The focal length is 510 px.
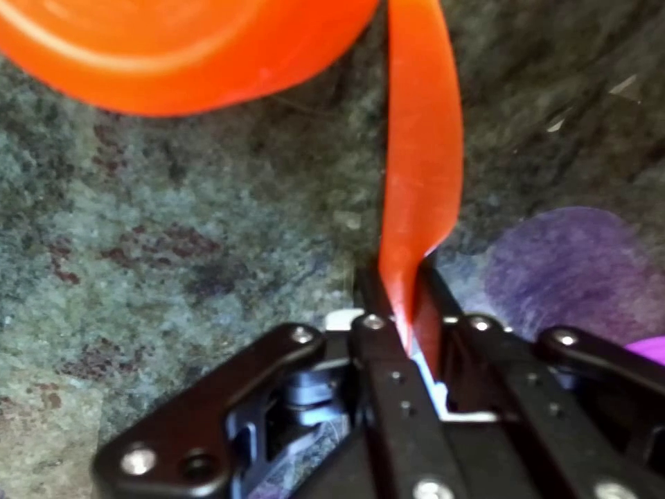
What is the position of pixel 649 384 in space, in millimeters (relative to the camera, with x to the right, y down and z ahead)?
(64, 27, 106)

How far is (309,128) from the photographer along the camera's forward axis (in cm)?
15.0

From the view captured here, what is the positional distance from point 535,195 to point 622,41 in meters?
0.046

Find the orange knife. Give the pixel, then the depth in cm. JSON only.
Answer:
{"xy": [424, 138], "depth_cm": 14.9}

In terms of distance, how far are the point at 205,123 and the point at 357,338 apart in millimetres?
79

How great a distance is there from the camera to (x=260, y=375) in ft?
0.341

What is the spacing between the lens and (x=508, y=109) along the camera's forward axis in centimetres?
14.7

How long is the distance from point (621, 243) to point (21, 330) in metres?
0.212

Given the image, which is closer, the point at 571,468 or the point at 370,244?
the point at 571,468

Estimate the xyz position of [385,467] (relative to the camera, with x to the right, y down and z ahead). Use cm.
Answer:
(0.8, 3.2, 7.5)

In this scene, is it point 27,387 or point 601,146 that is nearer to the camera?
point 601,146

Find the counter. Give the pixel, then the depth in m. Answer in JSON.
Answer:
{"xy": [167, 222], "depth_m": 0.165}

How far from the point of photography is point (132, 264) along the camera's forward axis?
0.567 feet

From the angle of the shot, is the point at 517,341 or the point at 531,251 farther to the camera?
the point at 531,251

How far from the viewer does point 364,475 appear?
3.22 inches

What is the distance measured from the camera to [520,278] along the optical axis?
0.172 meters

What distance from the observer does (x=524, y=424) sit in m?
0.088

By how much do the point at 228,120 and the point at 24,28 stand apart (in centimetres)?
8.9

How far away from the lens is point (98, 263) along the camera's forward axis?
17.3 centimetres
